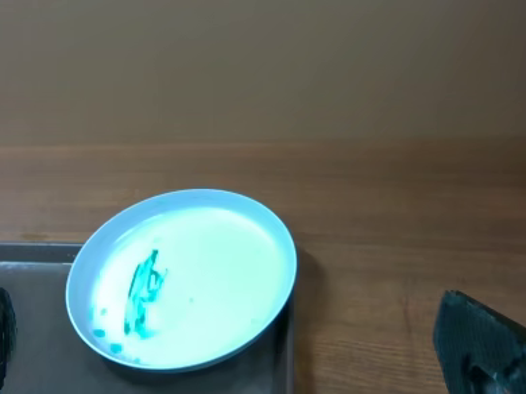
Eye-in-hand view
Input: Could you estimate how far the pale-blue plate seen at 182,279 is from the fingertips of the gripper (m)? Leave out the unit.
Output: 0.273
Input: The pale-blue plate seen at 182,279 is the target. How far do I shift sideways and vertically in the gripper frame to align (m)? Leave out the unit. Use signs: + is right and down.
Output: (-0.036, 0.173)
